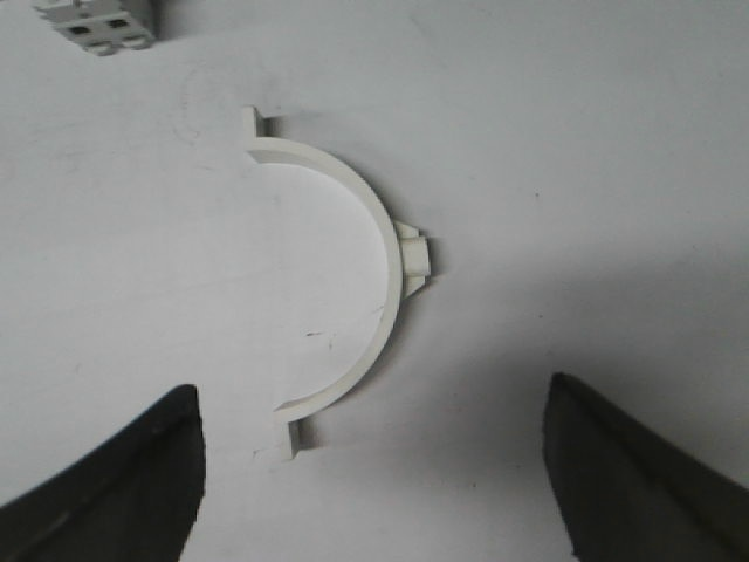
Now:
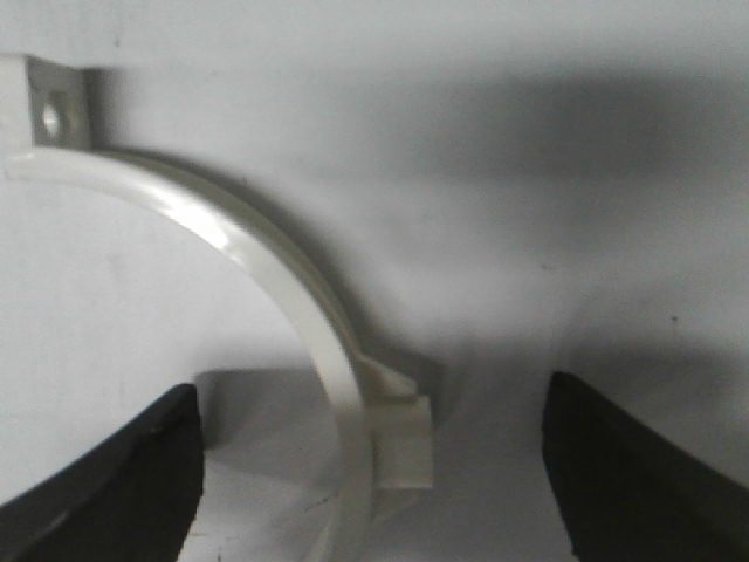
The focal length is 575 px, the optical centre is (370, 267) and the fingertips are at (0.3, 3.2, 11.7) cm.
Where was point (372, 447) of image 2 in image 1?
[402, 259]
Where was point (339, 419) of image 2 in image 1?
[387, 247]
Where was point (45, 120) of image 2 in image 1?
[258, 129]
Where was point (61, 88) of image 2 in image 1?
[260, 122]
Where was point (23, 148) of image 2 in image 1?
[253, 137]
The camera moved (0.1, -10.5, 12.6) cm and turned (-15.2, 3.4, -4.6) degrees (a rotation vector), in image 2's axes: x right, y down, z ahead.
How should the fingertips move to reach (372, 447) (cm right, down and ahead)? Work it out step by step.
Same point in image 1: (402, 259)
Lens distortion: small
With the camera's turn undone = (402, 259) rotated by (15.2, -3.4, 4.6) degrees = (375, 104)
Disparity in y = 104 − 447 = -343 px
Pixels from centre = 104 − 267 = -163 px
Depth = (focal length × move down − pixels from centre × move ahead) / disparity = (575 × (-10.5) − (-163) × 12.6) / (-343) = (-6037.5 − (-2053.8)) / (-343) = -3983.7 / (-343) = 11.6 cm
Right of the camera = (x − centre x) × depth / focal length = (372 − 370) × 11.6 / 575 = 0.0 cm
Down from the camera = (y − centre y) × depth / focal length = (447 − 267) × 11.6 / 575 = 3.6 cm
From the fingertips = (right, down, depth) − fingertips = (0.0, 3.6, 11.6) − (0.3, 3.2, 11.7) = (-0.3, 0.4, -0.1) cm
Would closing now pinch that exact spot? yes
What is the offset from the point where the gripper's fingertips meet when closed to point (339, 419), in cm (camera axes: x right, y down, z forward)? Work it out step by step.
Same point in image 1: (387, 247)
Lens distortion: small
With the camera's turn undone = (387, 247) rotated by (15.2, -3.4, 4.6) degrees = (361, 89)
Disparity in y = 89 − 419 = -330 px
Pixels from centre = 89 − 267 = -178 px
Depth = (focal length × move down − pixels from centre × move ahead) / disparity = (575 × (-10.5) − (-178) × 12.6) / (-330) = (-6037.5 − (-2242.8)) / (-330) = -3794.7 / (-330) = 11.5 cm
Right of the camera = (x − centre x) × depth / focal length = (339 − 370) × 11.5 / 575 = -0.6 cm
Down from the camera = (y − centre y) × depth / focal length = (419 − 267) × 11.5 / 575 = 3.0 cm
From the fingertips = (right, down, depth) − fingertips = (-0.6, 3.0, 11.5) − (0.3, 3.2, 11.7) = (-0.9, -0.2, -0.2) cm
Would closing now pinch that exact spot? yes
